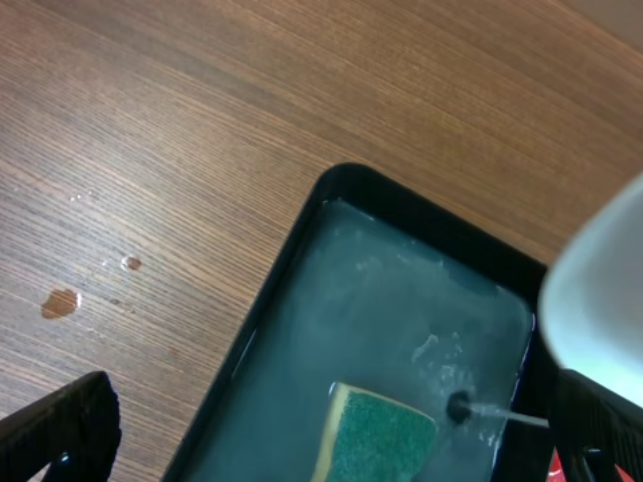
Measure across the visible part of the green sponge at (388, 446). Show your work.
True span: about 5.7 cm
Opposite edges: (323, 431), (426, 456)
Span in pixels = sqrt((426 - 323)^2 + (456 - 431)^2) = 106 px
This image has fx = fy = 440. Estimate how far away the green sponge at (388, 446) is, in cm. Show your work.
Depth = focal length * true span / span in pixels = 440 * 5.7 / 106 = 23.7 cm
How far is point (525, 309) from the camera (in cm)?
30.0
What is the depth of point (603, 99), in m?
0.375
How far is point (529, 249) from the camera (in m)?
0.317
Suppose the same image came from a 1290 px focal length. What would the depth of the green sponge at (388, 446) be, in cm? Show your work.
Depth = focal length * true span / span in pixels = 1290 * 5.7 / 106 = 69.4 cm
